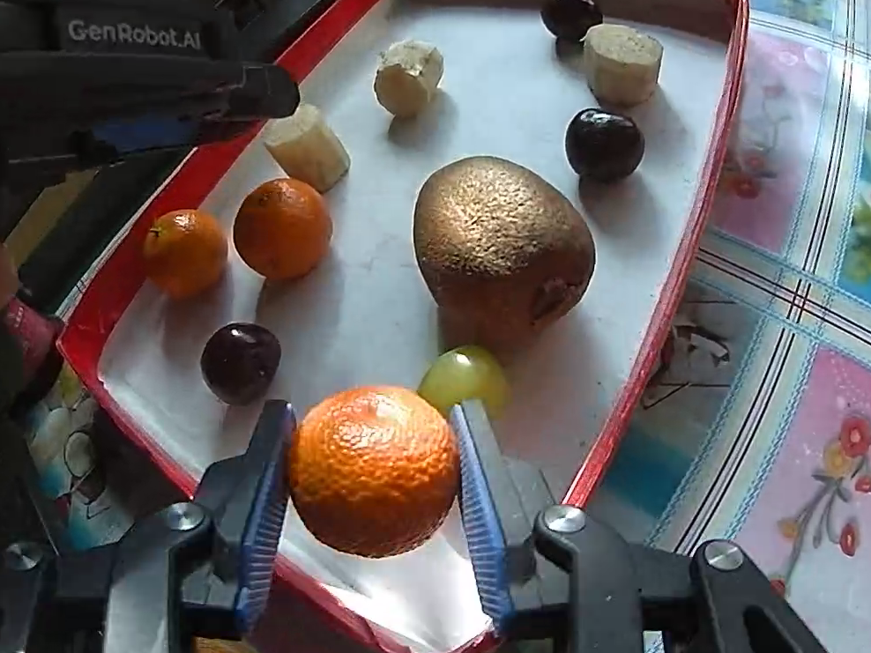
Question: Can you tell how far the green grape seen at 468,377 is from the camera?
Answer: Roughly 13.7 cm.

Question: What gripper opening do I need for the brown kiwi seen at 498,243?
Answer: I'd put it at 4.7 cm.

Question: Give me the range from the camera to the brown kiwi seen at 498,243.
Answer: Depth: 13.3 cm.

Question: What depth would a depth sensor at the camera report for the orange mandarin seen at 374,471?
Answer: It's about 9.5 cm away.

Question: Find the distance between the green grape seen at 468,377 and the brown kiwi seen at 498,243.
Answer: About 3.5 cm.

